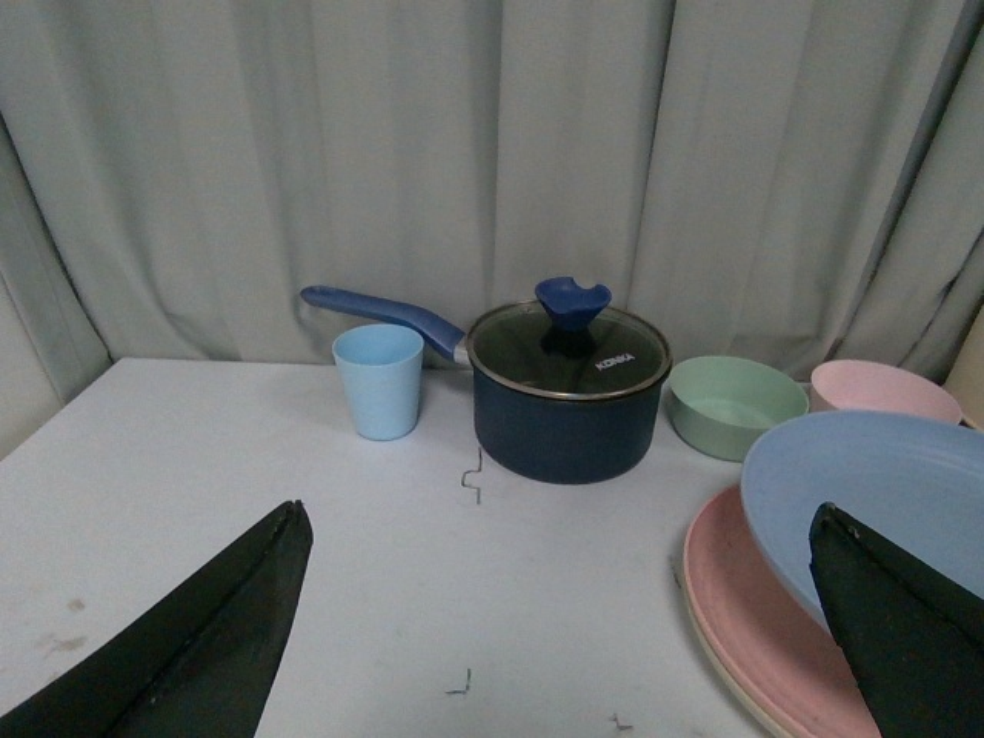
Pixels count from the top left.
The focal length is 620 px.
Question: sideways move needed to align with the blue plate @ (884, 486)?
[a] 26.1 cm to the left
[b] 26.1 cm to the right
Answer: b

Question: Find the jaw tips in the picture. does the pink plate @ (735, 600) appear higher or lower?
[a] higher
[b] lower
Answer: b

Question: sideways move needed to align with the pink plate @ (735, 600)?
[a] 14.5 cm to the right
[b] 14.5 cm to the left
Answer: a

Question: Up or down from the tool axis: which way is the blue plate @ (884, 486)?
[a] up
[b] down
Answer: b

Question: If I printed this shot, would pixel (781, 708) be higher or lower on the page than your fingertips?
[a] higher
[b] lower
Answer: b

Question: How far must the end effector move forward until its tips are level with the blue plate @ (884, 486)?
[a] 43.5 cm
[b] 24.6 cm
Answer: b

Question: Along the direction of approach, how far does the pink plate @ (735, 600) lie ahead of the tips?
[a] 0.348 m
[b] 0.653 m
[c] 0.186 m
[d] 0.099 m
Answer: c

